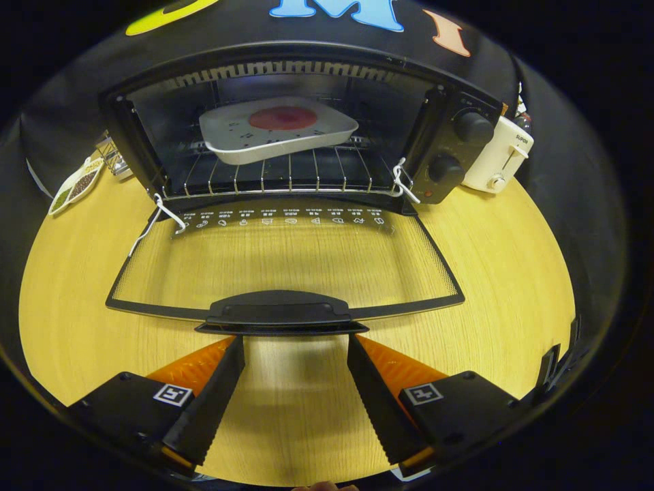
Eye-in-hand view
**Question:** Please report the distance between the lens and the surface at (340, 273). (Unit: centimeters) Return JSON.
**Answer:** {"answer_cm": 18.3}

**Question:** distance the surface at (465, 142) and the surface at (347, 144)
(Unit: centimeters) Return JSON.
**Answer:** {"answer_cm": 13.3}

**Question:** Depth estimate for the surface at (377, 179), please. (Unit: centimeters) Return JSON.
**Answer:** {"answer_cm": 19.7}

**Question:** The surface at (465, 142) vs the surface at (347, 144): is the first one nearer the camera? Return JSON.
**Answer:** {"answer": true}

